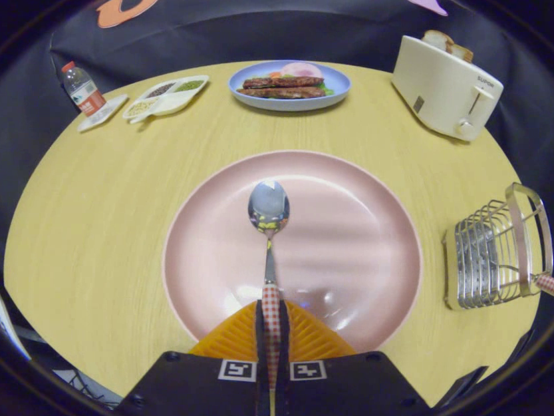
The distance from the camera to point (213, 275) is 151 millimetres.
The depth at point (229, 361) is 62 millimetres.
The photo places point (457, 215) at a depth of 178 millimetres.
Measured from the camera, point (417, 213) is 182 millimetres away.
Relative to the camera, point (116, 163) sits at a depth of 237 millimetres.
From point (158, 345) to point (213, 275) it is 94 millimetres.
